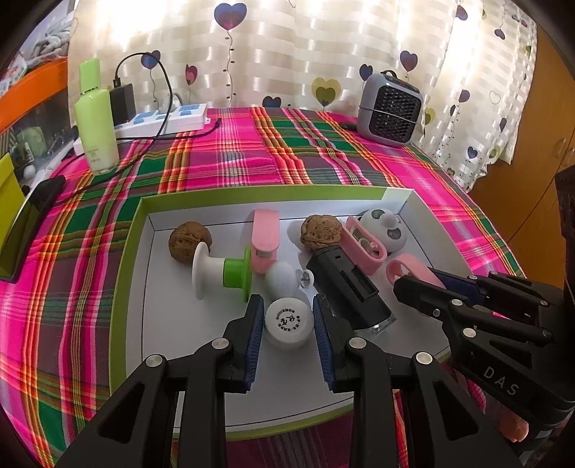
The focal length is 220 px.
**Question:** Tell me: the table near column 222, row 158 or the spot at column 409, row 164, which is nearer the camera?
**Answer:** The table near column 222, row 158 is in front.

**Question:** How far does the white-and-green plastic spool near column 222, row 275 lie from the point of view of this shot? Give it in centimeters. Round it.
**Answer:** Maybe 11 cm.

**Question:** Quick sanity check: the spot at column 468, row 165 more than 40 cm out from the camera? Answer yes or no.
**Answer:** Yes

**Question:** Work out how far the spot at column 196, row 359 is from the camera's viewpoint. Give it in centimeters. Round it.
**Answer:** The depth is 7 cm.

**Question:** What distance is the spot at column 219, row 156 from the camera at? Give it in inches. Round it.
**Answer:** Roughly 9 in from the viewpoint.

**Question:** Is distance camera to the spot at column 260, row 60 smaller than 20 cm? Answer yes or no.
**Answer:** No

